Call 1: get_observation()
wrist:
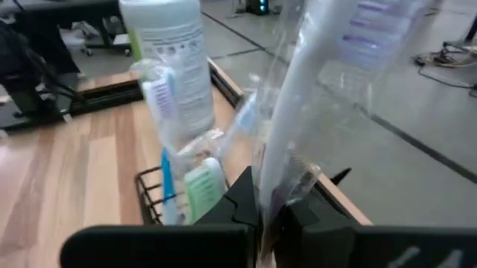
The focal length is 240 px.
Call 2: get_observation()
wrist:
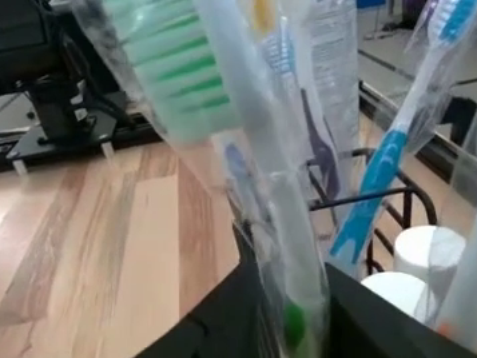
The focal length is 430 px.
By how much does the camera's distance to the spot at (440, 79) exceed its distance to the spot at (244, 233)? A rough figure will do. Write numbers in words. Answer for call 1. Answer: Two thousand two hundred twenty-one millimetres
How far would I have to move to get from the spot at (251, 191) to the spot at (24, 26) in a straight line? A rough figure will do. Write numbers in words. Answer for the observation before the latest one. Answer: Nine hundred sixty millimetres
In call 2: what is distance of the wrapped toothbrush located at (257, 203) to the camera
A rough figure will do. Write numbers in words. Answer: Eighty-three millimetres
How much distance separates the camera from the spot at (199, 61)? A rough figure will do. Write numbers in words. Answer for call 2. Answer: Seventy-six millimetres
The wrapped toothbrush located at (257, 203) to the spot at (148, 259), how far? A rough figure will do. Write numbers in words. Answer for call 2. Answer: Two hundred sixty-two millimetres
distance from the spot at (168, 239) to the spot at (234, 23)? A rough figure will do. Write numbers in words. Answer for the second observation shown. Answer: Two hundred ninety millimetres
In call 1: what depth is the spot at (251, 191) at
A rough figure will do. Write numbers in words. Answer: Seventy-seven millimetres
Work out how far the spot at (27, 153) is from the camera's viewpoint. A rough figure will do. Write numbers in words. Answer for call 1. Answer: Four hundred two millimetres
